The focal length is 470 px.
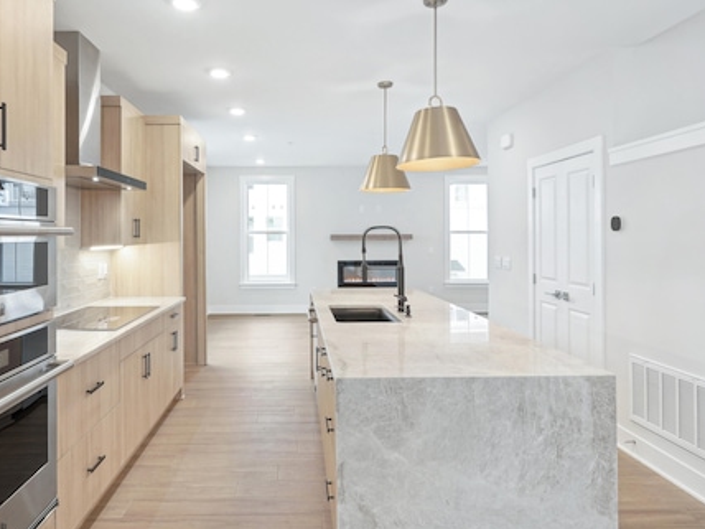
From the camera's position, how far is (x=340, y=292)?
4.02 meters

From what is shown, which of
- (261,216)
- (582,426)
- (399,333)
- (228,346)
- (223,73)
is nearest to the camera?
(582,426)

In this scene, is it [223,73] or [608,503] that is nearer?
[608,503]

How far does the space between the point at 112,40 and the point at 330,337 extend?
229 cm

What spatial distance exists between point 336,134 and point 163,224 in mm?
2692

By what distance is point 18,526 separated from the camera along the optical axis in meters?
1.55

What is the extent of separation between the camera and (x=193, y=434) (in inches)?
129

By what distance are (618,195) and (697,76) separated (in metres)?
0.80

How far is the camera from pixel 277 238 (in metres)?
8.23

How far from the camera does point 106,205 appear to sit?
314 cm

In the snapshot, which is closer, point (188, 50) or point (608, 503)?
point (608, 503)

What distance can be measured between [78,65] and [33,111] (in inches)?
49.3

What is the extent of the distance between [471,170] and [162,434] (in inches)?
268

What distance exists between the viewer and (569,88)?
3763 millimetres

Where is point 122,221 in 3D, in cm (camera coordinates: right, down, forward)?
(-166, -31, 321)

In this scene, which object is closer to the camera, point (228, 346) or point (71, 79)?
point (71, 79)

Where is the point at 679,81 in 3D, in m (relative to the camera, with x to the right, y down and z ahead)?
(1.93, -1.10, 2.95)

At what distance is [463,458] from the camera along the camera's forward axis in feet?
5.48

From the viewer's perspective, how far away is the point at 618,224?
3296mm

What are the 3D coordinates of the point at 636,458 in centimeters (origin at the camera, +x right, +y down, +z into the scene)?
(175, 120, 324)

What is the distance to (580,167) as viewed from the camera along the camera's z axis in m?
3.66

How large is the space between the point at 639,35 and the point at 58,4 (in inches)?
135

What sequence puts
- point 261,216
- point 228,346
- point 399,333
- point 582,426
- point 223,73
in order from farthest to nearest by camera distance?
point 261,216, point 228,346, point 223,73, point 399,333, point 582,426
